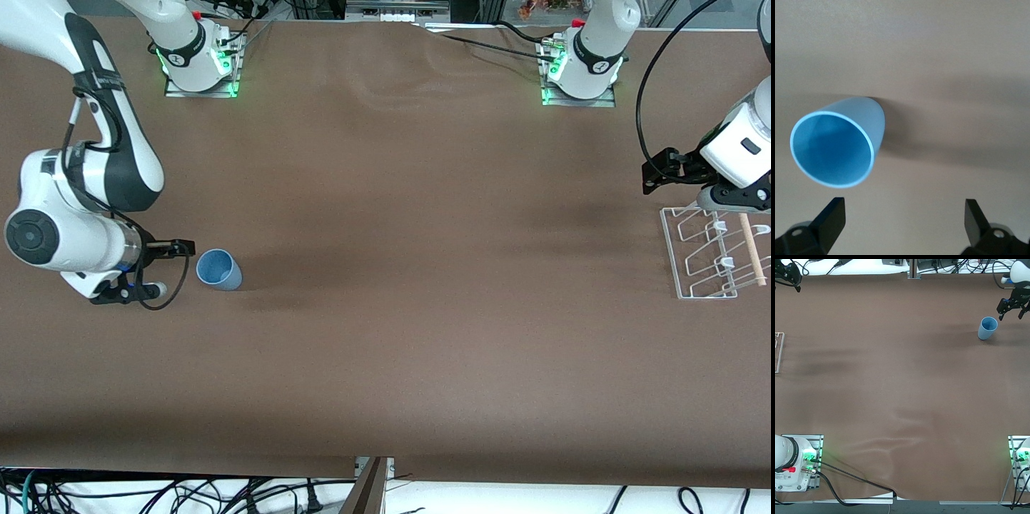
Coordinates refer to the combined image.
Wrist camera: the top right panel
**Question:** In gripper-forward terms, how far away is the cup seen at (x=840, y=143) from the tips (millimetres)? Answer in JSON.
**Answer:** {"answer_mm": 96}

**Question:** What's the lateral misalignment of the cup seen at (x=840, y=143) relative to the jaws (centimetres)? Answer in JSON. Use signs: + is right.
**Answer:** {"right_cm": -8.8}

